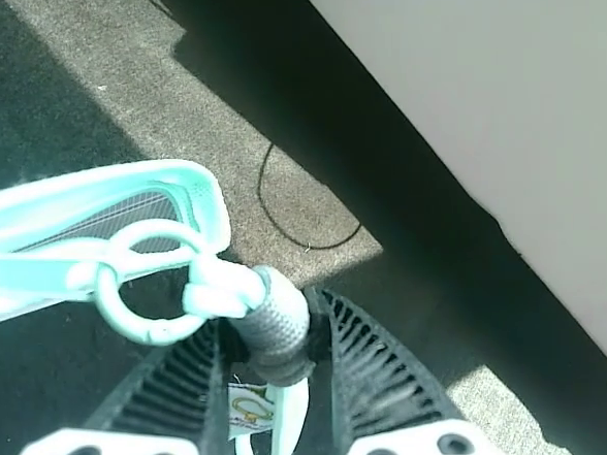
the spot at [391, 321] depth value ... 15.0 inches
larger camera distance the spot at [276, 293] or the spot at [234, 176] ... the spot at [234, 176]
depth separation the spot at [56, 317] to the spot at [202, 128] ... 2.5 inches
